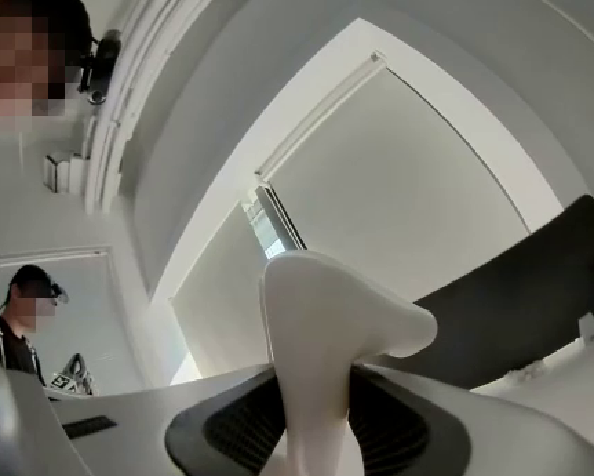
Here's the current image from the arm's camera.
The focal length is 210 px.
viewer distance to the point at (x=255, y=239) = 92 centimetres
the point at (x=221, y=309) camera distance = 111 centimetres
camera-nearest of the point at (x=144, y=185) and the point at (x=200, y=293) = the point at (x=200, y=293)
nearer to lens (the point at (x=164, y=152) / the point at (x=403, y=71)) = the point at (x=403, y=71)
